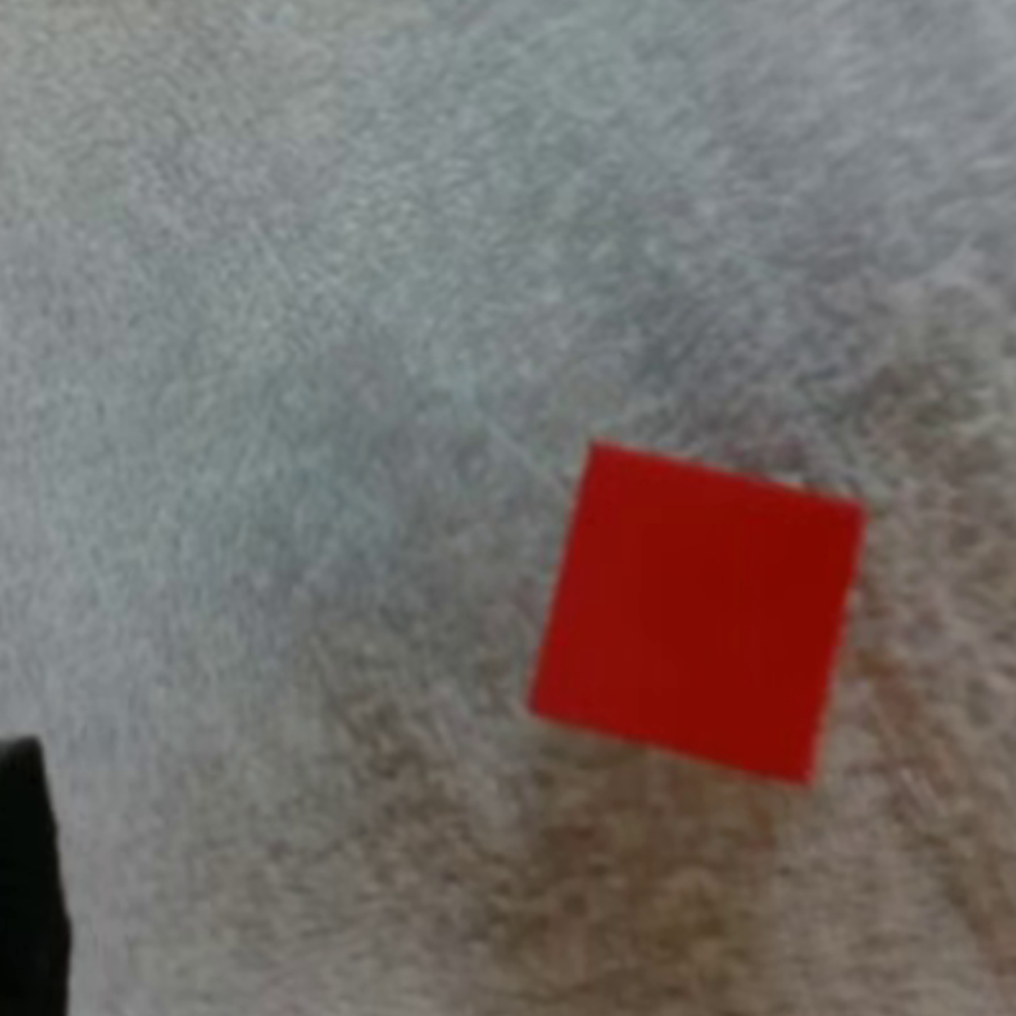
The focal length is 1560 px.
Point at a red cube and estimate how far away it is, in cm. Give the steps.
Pixel: (694, 606)
Endpoints: (558, 579), (840, 645)
Span in pixels = sqrt((840 - 558)^2 + (645 - 579)^2) = 290 px
Physical span: about 3.8 cm
Depth = focal length * physical span / span in pixels = 1560 * 3.8 / 290 = 20.4 cm
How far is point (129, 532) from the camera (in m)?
0.259
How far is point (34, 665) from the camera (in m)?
0.258
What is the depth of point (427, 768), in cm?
24.8
